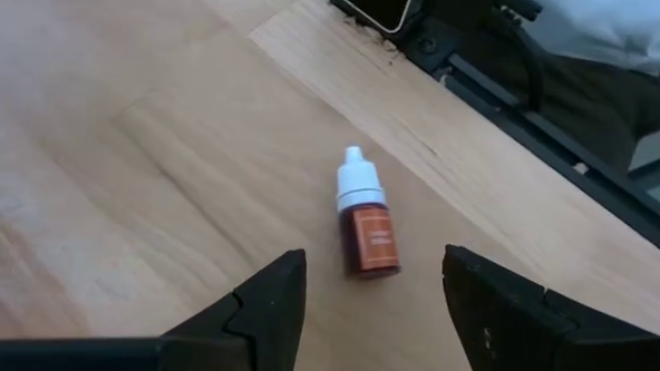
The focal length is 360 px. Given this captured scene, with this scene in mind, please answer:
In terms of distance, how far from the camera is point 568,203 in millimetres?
142

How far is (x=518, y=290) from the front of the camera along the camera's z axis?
7.3 centimetres

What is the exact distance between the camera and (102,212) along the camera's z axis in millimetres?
130

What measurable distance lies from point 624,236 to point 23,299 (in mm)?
217

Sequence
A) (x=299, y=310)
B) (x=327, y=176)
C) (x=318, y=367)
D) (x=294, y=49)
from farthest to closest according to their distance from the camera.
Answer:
(x=294, y=49) > (x=327, y=176) > (x=318, y=367) > (x=299, y=310)

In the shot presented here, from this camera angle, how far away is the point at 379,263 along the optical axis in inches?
4.51

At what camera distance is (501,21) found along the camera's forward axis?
133mm

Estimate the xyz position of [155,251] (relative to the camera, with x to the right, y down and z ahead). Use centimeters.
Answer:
(-6.0, 2.3, 12.6)

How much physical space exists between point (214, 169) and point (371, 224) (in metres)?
0.063

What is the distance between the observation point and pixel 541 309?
64 millimetres

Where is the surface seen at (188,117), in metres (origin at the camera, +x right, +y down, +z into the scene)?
(-0.056, -0.027, 0.146)

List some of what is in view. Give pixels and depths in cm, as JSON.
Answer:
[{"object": "small food coloring bottle", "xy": [367, 225], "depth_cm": 11.9}]

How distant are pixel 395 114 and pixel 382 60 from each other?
28mm

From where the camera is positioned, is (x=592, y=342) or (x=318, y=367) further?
(x=318, y=367)

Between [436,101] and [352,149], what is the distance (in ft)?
0.148

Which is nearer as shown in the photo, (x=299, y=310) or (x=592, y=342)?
(x=592, y=342)

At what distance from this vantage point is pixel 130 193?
13.3 centimetres

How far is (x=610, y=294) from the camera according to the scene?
0.423 feet
